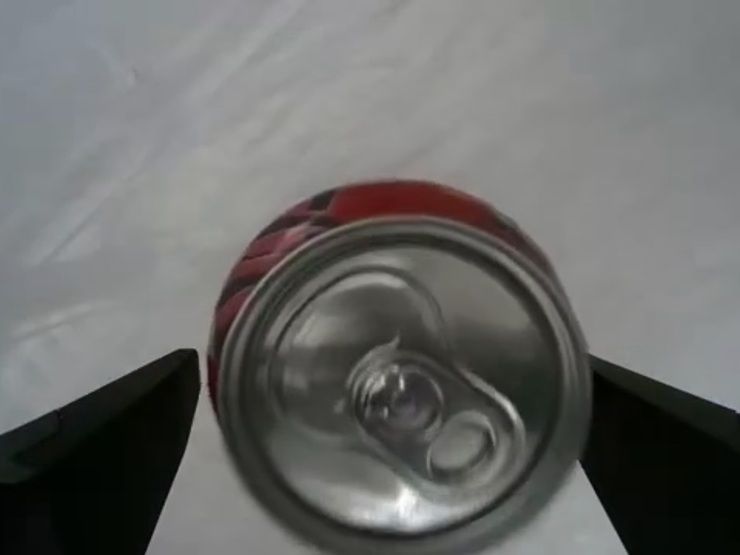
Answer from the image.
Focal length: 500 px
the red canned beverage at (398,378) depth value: 8.0 centimetres.
